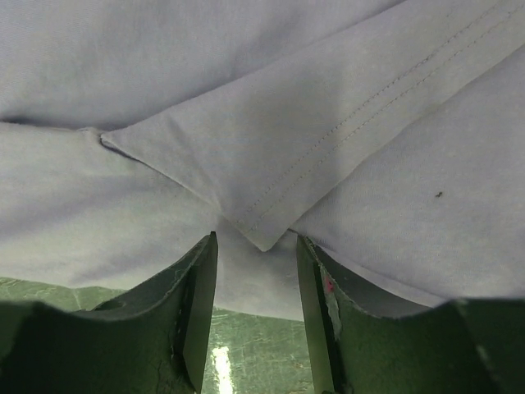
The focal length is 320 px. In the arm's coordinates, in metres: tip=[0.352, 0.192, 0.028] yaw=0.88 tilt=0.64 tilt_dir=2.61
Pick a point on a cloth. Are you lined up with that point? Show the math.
Cloth: at (248, 121)
Where the gripper would land if lowered straight down: (258, 237)
Error right in the image ≈ -0.004 m
Error up in the image ≈ 0.055 m
Image right, in the arm's axes = (cos(yaw), sin(yaw)) = (cos(0.88), sin(0.88)) = (0.637, 0.771)
Image up, in the arm's axes = (-sin(yaw), cos(yaw)) = (-0.771, 0.637)
Move = error right × image right + error up × image up = -0.004 × (0.637, 0.771) + 0.055 × (-0.771, 0.637) = (-0.045, 0.032) m
New position = tip + move = (0.352, 0.192) + (-0.045, 0.032) = (0.307, 0.224) m
Distance to move = √((-0.045)² + 0.032²) = 0.055 m
Lined up (within 0.02 m)? 0.055 ≥ 0.02, so no
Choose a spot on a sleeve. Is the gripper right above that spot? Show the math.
Sleeve: at (261, 145)
Where the gripper would land if lowered straight down: (258, 237)
Error right in the image ≈ 0.001 m
Error up in the image ≈ 0.044 m
Image right, in the arm's axes = (cos(yaw), sin(yaw)) = (cos(0.88), sin(0.88)) = (0.637, 0.771)
Image up, in the arm's axes = (-sin(yaw), cos(yaw)) = (-0.771, 0.637)
Move = error right × image right + error up × image up = 0.001 × (0.637, 0.771) + 0.044 × (-0.771, 0.637) = (-0.033, 0.029) m
New position = tip + move = (0.352, 0.192) + (-0.033, 0.029) = (0.319, 0.221) m
Distance to move = √((-0.033)² + 0.029²) = 0.044 m
Lined up (within 0.02 m)? 0.044 ≥ 0.02, so no
